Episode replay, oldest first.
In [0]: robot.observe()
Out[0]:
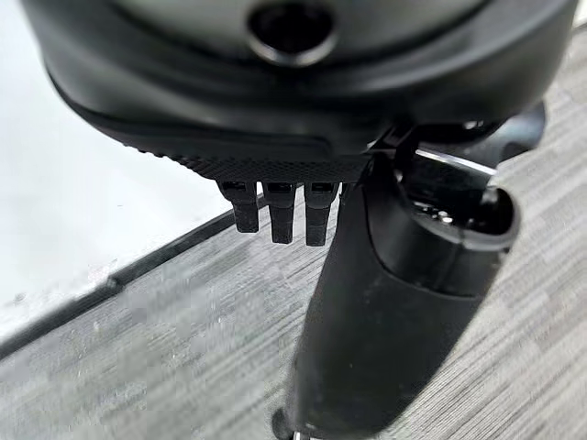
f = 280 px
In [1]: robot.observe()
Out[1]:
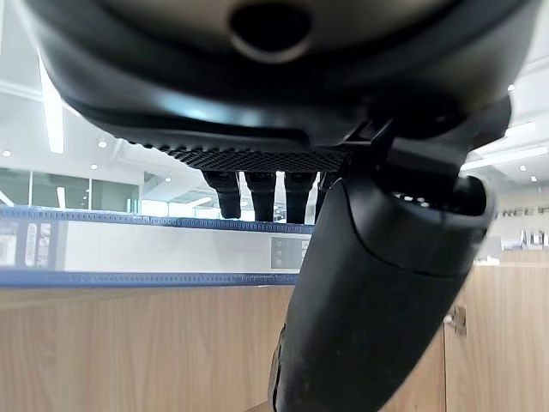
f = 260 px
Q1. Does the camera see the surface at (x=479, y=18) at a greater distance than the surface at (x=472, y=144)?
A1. No

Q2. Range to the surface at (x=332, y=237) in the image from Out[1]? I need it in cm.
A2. 7cm

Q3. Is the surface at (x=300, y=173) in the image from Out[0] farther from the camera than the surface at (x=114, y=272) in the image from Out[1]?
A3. No

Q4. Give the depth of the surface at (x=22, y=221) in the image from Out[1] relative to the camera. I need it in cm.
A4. 11cm

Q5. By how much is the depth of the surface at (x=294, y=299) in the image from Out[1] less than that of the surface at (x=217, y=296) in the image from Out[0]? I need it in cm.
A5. 48cm

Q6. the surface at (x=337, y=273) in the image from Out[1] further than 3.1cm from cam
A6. Yes

